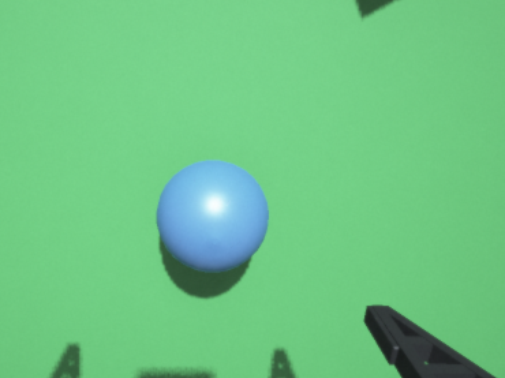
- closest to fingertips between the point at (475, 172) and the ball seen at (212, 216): The ball seen at (212, 216).
